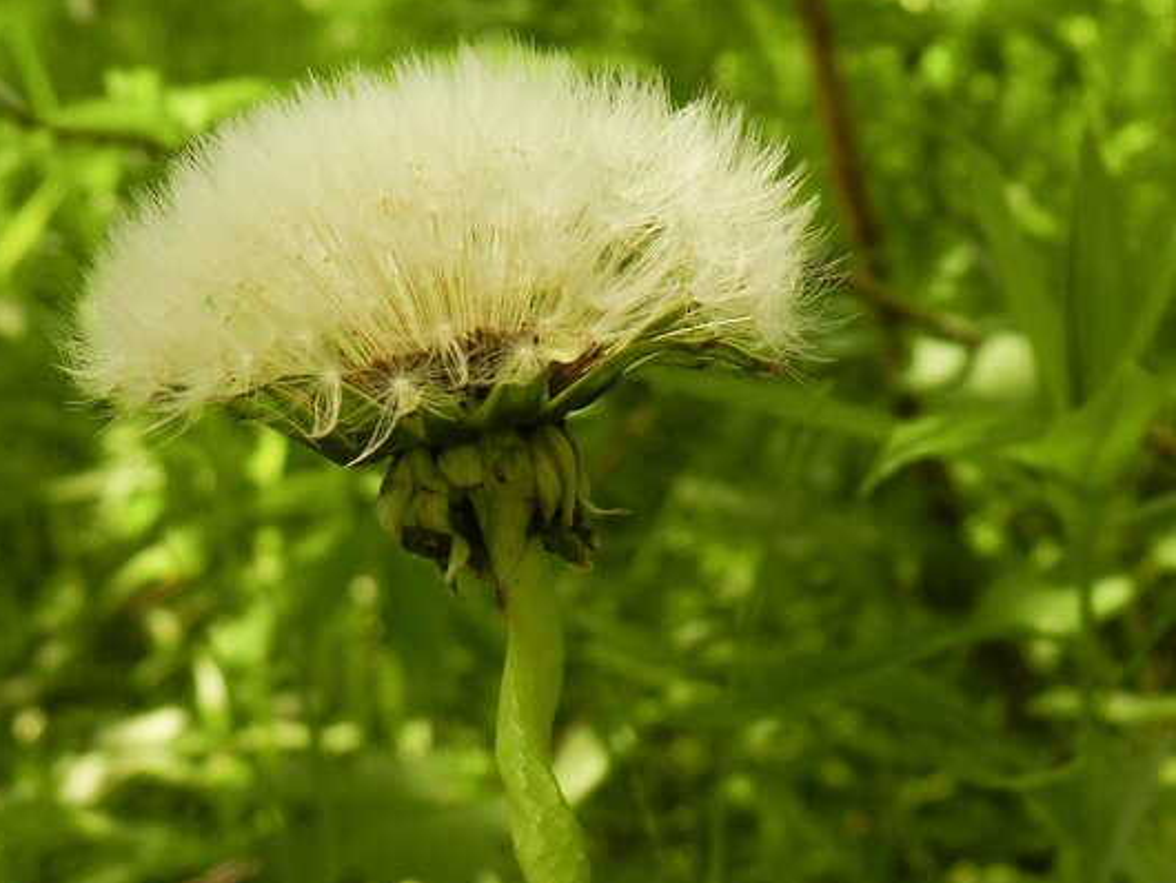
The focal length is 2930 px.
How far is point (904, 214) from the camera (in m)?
0.560
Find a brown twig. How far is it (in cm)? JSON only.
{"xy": [837, 112], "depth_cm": 46.7}
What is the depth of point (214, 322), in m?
0.223
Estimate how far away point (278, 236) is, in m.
0.222
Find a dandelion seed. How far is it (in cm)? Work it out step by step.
Position in the image: (447, 254)
Edges: (80, 313), (806, 207)
Size in pixels = √((806 - 80)² + (313 - 207)²) = 734 px
Actual size ≈ 5.6 cm
Depth = focal length · actual size / size in pixels = 2930 · 5.6 / 734 = 22.4 cm
